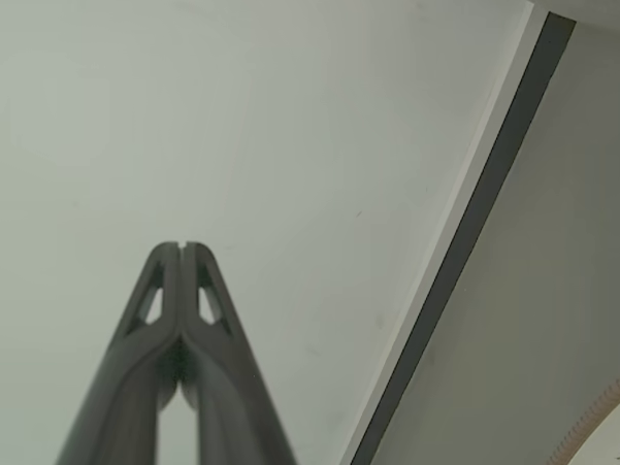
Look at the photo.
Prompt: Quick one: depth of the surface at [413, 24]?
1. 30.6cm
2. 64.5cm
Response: 2.

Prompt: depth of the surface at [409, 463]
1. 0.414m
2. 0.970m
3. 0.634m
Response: 2.

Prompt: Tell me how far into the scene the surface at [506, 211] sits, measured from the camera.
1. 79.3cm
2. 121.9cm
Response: 1.

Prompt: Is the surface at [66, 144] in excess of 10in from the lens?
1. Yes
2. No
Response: 1.

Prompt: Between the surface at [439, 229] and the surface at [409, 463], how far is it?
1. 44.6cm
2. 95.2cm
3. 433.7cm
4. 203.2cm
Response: 1.

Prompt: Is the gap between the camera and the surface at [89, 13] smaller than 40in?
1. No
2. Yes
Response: 2.

